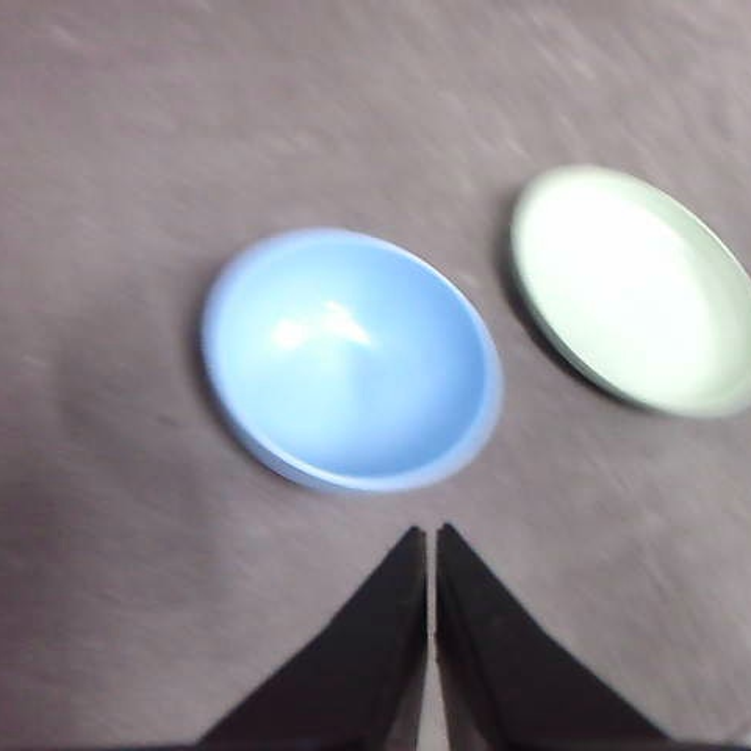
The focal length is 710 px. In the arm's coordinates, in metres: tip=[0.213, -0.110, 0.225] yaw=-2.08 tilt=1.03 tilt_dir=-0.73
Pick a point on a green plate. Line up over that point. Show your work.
Green plate: pixel (642, 288)
Where the gripper would land: (257, 749)
Error right in the picture ≈ 0.228 m
Error up in the picture ≈ 0.304 m
Picture right, in the arm's axes = (cos(yaw), sin(yaw)) = (cos(-2.08), sin(-2.08)) = (-0.487, -0.873)
Picture up, in the arm's axes = (-sin(yaw), cos(yaw)) = (0.873, -0.487)
Move = error right × picture right + error up × picture up = 0.228 × (-0.487, -0.873) + 0.304 × (0.873, -0.487) = (0.154, -0.347) m
Target = tip + move = (0.213, -0.110) + (0.154, -0.347) = (0.367, -0.457) m
Length of the move = √(0.154² + (-0.347)²) = 0.380 m
Lined up already (within 0.02 m)? 0.380 ≥ 0.02, so no
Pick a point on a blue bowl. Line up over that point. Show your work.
Blue bowl: pixel (348, 357)
Where the gripper would land: (257, 749)
Error right in the picture ≈ 0.018 m
Error up in the picture ≈ 0.184 m
Picture right, in the arm's axes = (cos(yaw), sin(yaw)) = (cos(-2.08), sin(-2.08)) = (-0.487, -0.873)
Picture up, in the arm's axes = (-sin(yaw), cos(yaw)) = (0.873, -0.487)
Move = error right × picture right + error up × picture up = 0.018 × (-0.487, -0.873) + 0.184 × (0.873, -0.487) = (0.152, -0.105) m
Target = tip + move = (0.213, -0.110) + (0.152, -0.105) = (0.365, -0.215) m
Length of the move = √(0.152² + (-0.105)²) = 0.185 m
Lined up already (within 0.02 m)? 0.185 ≥ 0.02, so no
